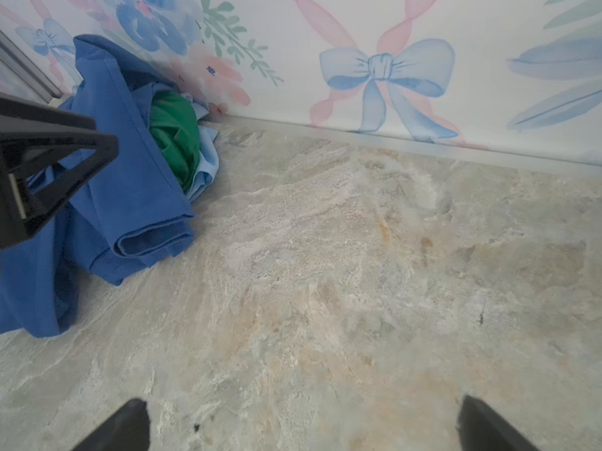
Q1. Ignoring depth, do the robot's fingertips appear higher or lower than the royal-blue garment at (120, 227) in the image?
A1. Lower.

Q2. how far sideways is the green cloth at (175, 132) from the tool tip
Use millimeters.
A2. Left 154mm.

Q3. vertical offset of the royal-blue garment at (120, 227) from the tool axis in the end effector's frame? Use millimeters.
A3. Down 58mm.

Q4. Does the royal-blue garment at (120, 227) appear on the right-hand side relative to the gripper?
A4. No.

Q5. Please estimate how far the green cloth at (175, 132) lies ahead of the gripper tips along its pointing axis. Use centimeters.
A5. 34.5cm.

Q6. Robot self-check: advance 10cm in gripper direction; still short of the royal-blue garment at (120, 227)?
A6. Yes.

